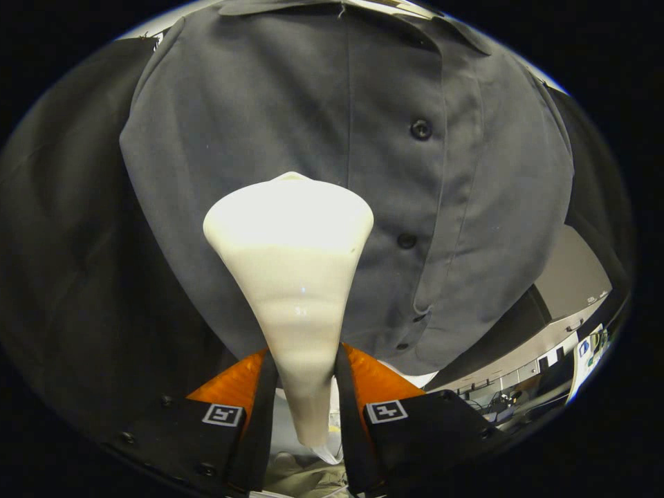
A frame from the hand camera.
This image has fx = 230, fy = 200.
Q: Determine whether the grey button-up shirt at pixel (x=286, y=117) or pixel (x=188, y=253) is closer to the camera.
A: the grey button-up shirt at pixel (x=286, y=117)
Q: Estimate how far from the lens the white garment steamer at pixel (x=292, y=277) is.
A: 0.111 meters
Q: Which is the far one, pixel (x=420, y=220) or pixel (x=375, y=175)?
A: pixel (x=420, y=220)
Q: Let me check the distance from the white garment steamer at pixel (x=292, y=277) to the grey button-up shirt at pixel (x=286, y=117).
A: 0.109 meters
